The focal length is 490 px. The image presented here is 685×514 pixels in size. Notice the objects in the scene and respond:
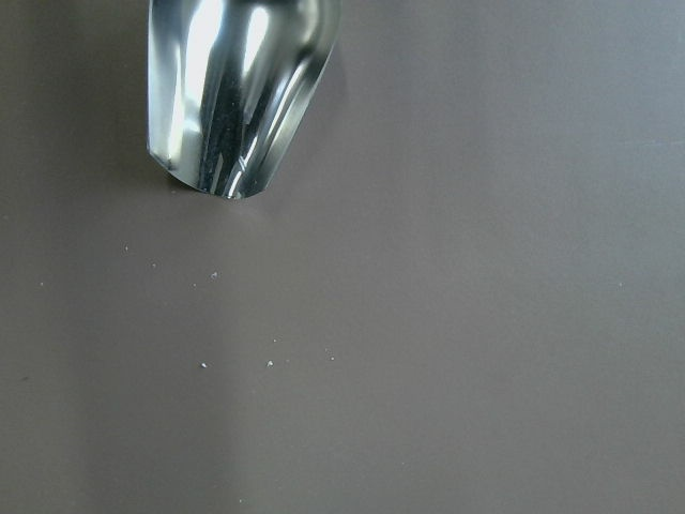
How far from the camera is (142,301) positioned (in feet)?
0.967

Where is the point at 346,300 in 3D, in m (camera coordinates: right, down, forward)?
(0.001, 0.027, 0.300)

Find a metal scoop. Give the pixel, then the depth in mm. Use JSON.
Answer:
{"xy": [236, 86], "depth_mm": 270}

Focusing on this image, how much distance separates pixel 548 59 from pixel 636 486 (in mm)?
273

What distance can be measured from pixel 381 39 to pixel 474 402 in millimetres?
226

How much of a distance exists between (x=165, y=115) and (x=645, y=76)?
0.928ft

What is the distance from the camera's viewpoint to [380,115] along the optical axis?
0.963 feet

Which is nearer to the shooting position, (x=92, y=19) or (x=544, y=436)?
(x=92, y=19)

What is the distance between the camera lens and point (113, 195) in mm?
291

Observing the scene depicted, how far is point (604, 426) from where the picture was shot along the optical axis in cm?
31.1

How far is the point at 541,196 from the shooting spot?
0.301m

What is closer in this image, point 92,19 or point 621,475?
point 92,19

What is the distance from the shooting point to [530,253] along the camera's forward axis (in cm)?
30.2

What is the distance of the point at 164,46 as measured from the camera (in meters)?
0.258

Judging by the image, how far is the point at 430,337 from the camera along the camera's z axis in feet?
0.994

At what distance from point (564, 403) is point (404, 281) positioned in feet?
0.418

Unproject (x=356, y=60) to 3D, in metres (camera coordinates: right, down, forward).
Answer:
(0.008, -0.115, 0.291)
